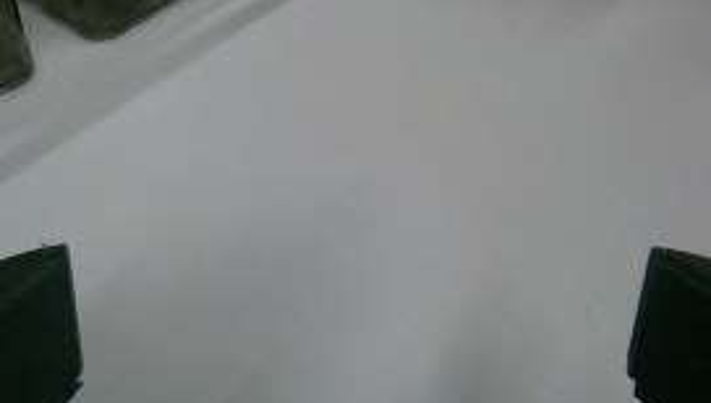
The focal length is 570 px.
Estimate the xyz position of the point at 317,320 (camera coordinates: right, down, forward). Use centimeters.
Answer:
(-1.0, 3.0, 14.3)

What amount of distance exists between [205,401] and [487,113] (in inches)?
5.54

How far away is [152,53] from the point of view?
8.05 inches

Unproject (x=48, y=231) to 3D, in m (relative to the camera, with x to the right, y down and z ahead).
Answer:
(-0.084, 0.008, 0.147)

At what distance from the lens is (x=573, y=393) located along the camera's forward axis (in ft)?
0.464

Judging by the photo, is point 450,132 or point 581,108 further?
point 581,108

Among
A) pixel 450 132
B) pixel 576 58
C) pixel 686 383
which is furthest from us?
pixel 576 58

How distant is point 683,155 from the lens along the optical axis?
0.211m

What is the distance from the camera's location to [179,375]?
127 millimetres

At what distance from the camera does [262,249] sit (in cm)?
15.5

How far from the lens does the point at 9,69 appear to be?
17.7 centimetres

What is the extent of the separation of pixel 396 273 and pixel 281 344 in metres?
0.039

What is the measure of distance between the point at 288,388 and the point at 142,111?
0.107 m

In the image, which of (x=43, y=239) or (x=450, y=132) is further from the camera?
(x=450, y=132)

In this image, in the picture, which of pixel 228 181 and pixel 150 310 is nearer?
pixel 150 310

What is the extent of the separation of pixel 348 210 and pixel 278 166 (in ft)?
0.089

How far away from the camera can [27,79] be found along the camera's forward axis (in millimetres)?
185

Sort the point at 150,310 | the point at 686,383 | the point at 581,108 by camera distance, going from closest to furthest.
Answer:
1. the point at 686,383
2. the point at 150,310
3. the point at 581,108

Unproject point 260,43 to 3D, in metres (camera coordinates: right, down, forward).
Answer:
(-0.037, -0.061, 0.218)

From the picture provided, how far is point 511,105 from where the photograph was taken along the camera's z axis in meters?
0.216

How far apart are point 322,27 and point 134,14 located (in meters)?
0.073

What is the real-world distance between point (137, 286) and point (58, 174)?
0.048 meters

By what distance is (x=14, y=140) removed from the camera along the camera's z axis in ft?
0.547
